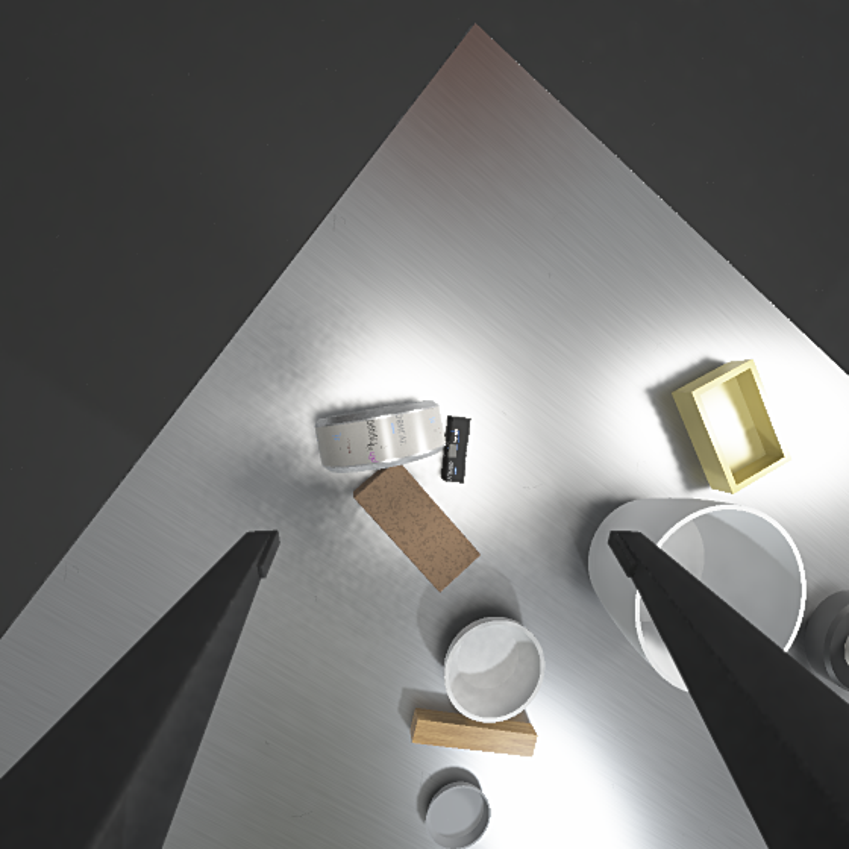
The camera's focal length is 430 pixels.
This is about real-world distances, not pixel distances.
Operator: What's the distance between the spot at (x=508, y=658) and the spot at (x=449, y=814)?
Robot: 0.14m
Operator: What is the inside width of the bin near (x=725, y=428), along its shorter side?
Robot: 0.05m
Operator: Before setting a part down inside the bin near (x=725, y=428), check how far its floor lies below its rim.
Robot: 0.02m
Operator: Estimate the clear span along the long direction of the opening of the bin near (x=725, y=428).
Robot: 0.08m
